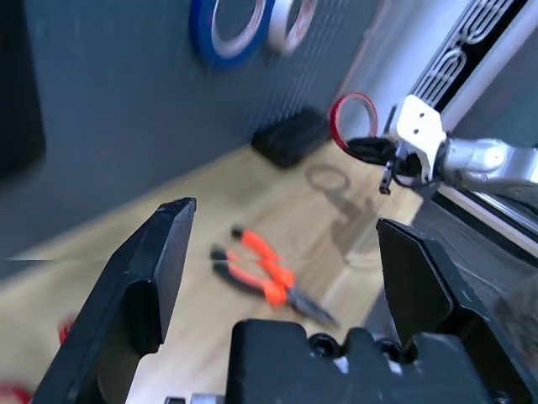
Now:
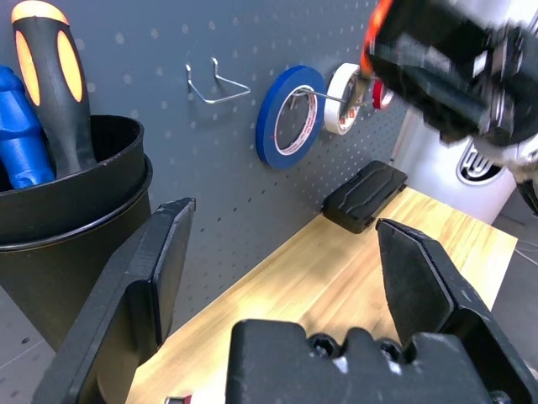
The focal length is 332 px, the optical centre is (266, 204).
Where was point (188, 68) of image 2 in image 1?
out of view
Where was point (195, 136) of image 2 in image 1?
out of view
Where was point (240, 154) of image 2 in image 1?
[169, 32]
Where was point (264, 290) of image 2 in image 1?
hidden
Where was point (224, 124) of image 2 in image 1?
out of view
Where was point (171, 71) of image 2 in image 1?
out of view
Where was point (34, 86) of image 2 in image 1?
out of view
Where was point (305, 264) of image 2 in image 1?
[226, 192]
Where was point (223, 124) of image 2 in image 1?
out of view
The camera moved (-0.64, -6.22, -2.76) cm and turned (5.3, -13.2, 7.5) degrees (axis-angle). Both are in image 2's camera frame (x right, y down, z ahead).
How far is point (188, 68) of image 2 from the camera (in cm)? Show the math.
In image 1: out of view, so can't triangulate
Estimated depth ≈ 25.1 cm
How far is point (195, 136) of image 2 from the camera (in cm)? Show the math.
In image 1: out of view, so can't triangulate
Estimated depth ≈ 28.2 cm
